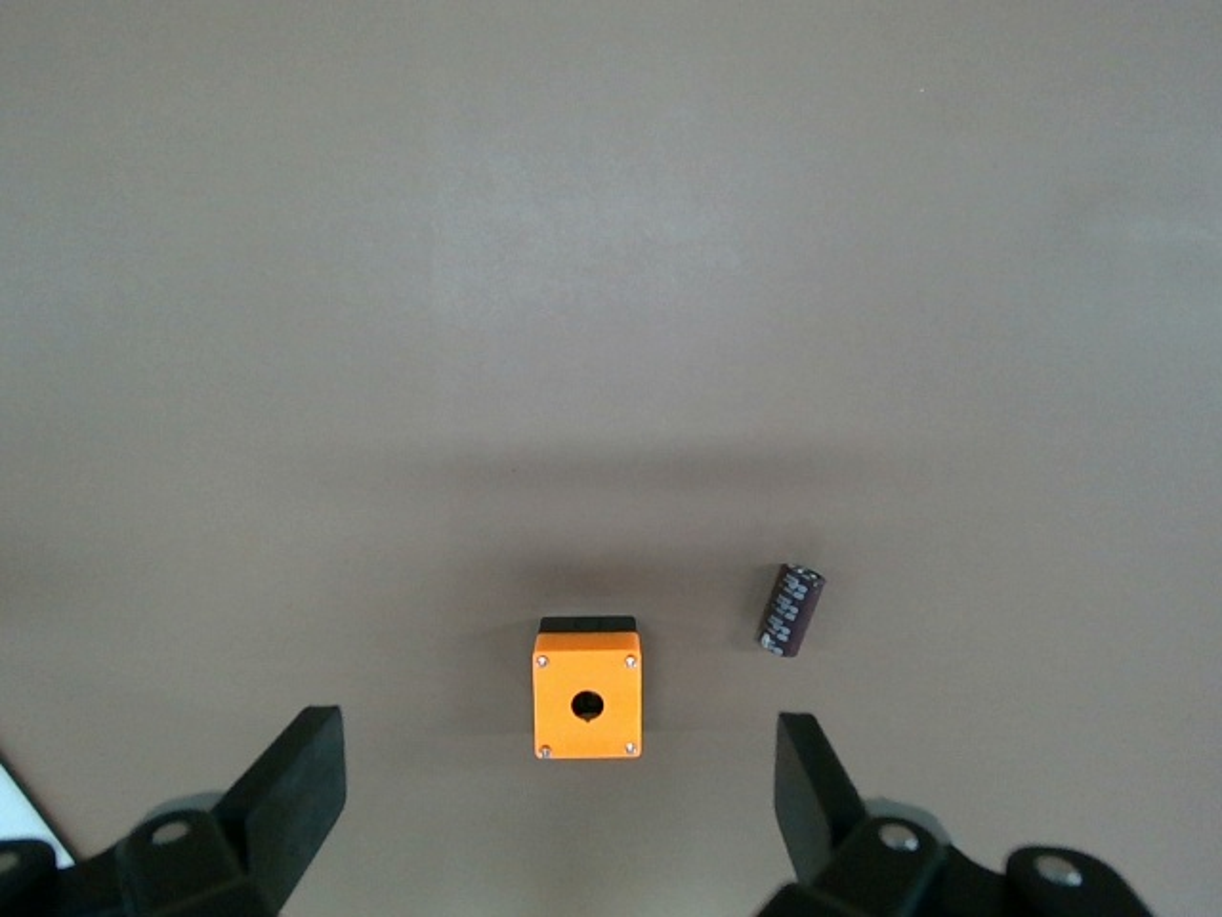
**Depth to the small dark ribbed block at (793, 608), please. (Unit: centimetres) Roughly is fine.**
About 52 centimetres.

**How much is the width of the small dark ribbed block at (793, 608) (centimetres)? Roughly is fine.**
Just about 3 centimetres.

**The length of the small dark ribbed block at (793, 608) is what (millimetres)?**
About 64 millimetres.

